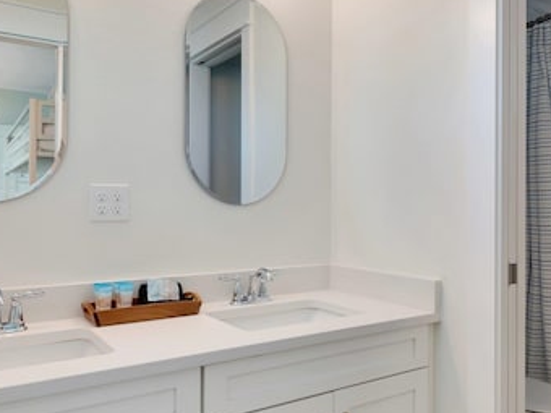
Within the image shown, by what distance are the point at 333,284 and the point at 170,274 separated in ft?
2.23

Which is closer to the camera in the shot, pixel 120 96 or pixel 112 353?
pixel 112 353

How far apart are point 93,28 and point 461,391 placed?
163cm

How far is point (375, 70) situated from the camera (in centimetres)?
190

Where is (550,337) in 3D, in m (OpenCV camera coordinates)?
(1.25, 0.60, 2.17)

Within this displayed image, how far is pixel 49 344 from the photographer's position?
1426mm

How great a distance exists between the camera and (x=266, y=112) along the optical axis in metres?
1.99

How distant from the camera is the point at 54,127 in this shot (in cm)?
159

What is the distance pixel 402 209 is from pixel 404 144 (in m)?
0.23

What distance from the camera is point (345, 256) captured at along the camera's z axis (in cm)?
203

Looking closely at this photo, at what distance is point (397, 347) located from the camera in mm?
1534

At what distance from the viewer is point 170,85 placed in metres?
1.77

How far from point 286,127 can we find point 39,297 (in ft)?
3.49

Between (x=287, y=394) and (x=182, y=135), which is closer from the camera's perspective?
(x=287, y=394)

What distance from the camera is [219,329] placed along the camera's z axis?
144 centimetres

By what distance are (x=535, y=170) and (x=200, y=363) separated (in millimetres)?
1741

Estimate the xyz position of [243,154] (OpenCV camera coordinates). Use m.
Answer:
(-0.11, -0.20, 1.93)

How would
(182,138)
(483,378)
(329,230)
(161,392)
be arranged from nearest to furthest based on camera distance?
(161,392) < (483,378) < (182,138) < (329,230)

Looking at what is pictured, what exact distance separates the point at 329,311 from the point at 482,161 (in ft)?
2.44

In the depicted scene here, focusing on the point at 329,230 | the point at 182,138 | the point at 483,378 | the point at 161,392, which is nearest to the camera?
the point at 161,392

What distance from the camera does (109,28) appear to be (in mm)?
1668

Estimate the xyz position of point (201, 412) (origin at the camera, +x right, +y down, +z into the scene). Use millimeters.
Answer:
(-173, 495, 1214)
